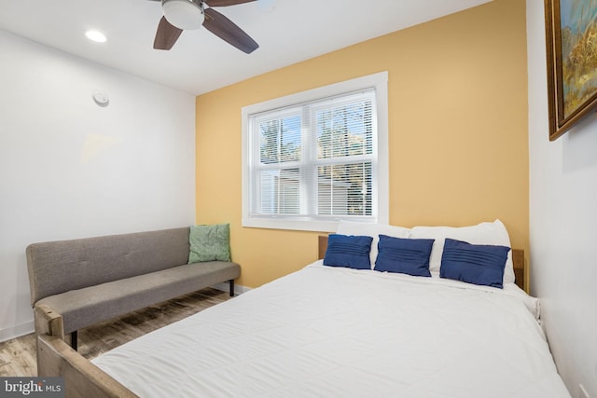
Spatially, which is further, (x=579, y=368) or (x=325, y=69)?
(x=325, y=69)

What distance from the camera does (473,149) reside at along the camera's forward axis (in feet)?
7.32

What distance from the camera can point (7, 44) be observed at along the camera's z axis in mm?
2494

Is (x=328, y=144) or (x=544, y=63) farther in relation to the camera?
(x=328, y=144)

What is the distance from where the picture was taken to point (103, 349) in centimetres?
229

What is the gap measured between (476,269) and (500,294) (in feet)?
0.65

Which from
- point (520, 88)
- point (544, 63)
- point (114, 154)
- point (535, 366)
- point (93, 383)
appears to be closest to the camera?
point (93, 383)

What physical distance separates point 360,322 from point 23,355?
9.05ft

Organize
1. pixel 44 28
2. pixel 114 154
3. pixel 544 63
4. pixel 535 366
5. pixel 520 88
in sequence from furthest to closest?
pixel 114 154 → pixel 44 28 → pixel 520 88 → pixel 544 63 → pixel 535 366

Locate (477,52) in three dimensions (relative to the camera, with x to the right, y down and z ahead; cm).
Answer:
(147, -121, 222)

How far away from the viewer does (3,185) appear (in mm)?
2453

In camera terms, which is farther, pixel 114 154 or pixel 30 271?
pixel 114 154

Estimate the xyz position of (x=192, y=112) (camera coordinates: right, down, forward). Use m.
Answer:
(-1.63, -1.33, 4.14)

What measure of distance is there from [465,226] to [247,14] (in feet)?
8.43

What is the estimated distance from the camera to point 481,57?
220 centimetres

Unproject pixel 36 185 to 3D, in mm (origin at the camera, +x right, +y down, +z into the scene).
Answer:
(-2572, -138, 2648)

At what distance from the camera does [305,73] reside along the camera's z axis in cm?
312

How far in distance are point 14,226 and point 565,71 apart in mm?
4083

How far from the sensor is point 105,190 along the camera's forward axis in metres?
3.15

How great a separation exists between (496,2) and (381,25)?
878 mm

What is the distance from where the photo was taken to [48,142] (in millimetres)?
2725

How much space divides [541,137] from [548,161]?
245mm

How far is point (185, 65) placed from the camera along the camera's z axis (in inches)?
125
